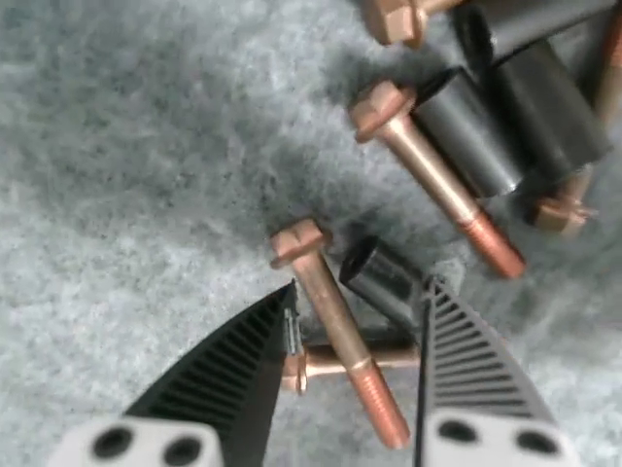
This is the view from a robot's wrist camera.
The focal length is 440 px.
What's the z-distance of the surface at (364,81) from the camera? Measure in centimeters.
approx. 12.8 centimeters
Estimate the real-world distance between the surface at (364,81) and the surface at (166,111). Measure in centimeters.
approx. 5.8 centimeters
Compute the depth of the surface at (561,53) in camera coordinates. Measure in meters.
approx. 0.129 meters
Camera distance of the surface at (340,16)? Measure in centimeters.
approx. 12.3 centimeters
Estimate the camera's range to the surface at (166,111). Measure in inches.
approx. 5.0 inches
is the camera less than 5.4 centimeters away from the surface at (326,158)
no
